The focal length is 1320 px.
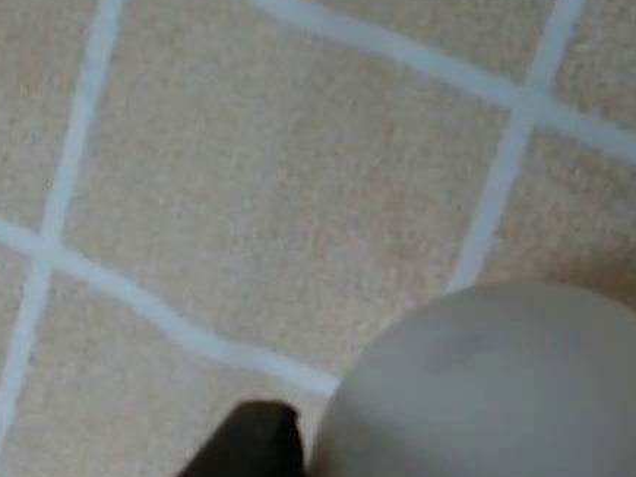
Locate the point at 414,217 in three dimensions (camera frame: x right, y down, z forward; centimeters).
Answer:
(1.0, -0.2, 13.7)

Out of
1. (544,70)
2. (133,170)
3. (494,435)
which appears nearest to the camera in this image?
(494,435)

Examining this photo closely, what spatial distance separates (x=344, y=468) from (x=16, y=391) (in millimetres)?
62

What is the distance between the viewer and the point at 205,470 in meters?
0.104

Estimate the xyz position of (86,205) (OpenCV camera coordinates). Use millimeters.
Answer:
(-25, -4, 152)

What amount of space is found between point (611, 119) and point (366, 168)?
0.087 ft

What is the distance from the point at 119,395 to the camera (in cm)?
15.7

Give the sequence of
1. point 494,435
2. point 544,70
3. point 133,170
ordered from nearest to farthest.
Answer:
point 494,435 → point 544,70 → point 133,170

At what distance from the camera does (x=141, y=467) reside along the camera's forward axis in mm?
158

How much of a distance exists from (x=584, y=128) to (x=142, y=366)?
5.9 cm

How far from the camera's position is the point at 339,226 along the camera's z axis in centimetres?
14.0

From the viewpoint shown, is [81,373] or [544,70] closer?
[544,70]

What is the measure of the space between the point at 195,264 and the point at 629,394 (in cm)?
5.7

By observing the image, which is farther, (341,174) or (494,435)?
(341,174)

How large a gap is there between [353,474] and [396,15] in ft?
0.153

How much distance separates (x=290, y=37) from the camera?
0.137 metres

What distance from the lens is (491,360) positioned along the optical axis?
0.362 ft

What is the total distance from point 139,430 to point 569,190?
59 millimetres

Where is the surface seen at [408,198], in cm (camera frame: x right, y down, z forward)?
(0.9, -0.4, 13.7)

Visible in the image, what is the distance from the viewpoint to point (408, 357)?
0.115 meters

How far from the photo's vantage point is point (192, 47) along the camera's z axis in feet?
0.464

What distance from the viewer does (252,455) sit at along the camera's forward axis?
0.347 ft

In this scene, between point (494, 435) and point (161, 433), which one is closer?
point (494, 435)
